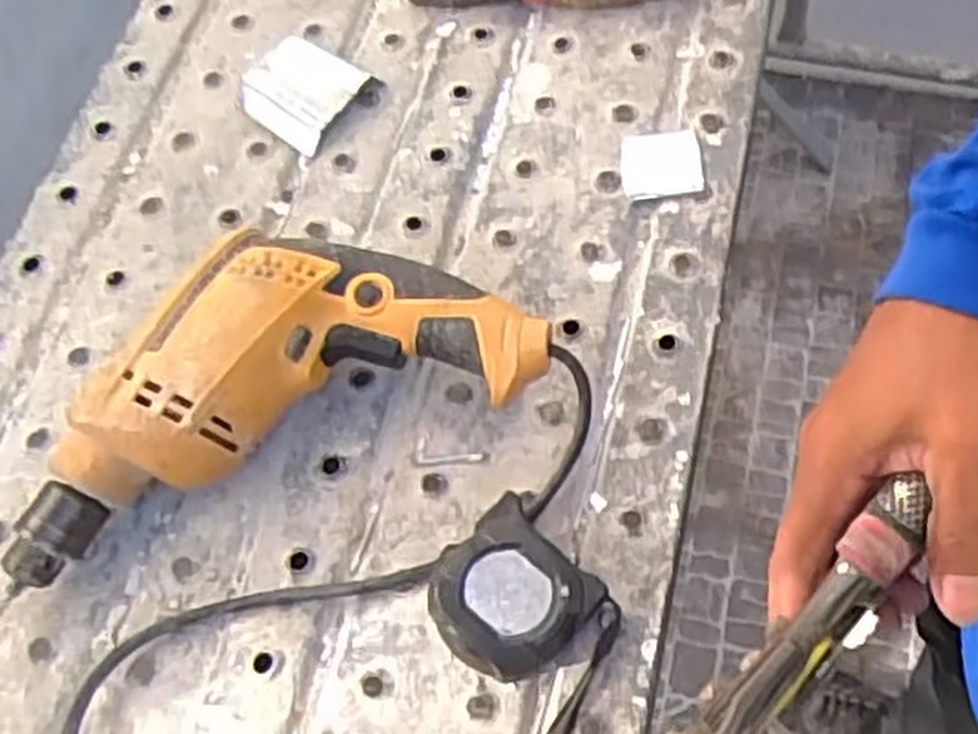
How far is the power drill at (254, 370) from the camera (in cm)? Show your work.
Edges: (6, 551), (551, 331)
Physical size ≈ 29.2 cm
Apparent size = √((551 - 6)² + (551 - 331)²) = 588 px
Focal length ≈ 980 px
Depth = focal length × physical size / apparent size = 980 × 29.2 / 588 = 48.7 cm
